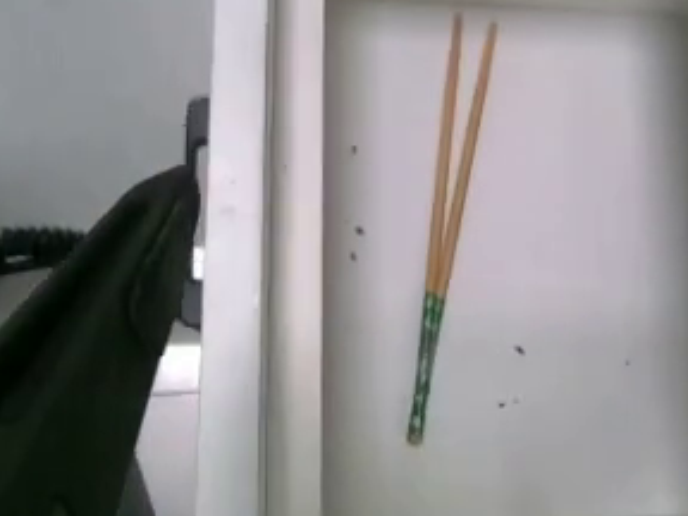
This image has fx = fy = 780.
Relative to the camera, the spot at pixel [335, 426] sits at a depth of 402 millimetres.
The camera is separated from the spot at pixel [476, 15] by 428 millimetres.
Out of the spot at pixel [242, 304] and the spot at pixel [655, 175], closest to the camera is the spot at pixel [242, 304].
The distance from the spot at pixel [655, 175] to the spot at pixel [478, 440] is 176 millimetres.
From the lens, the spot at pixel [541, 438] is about 394 millimetres away.
